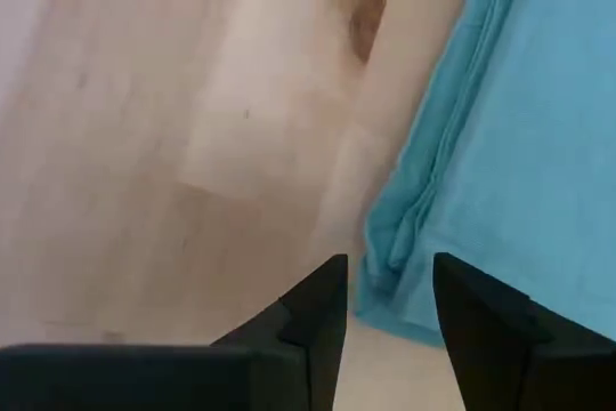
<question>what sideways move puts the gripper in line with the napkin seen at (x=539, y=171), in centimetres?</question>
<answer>right 6.0 cm</answer>
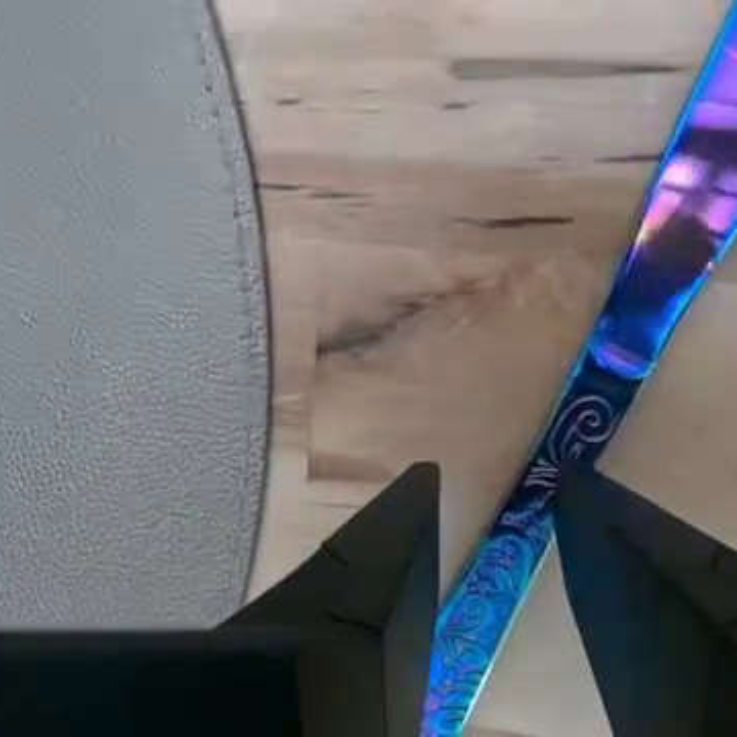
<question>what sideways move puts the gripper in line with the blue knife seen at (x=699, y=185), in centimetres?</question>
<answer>right 3.0 cm</answer>
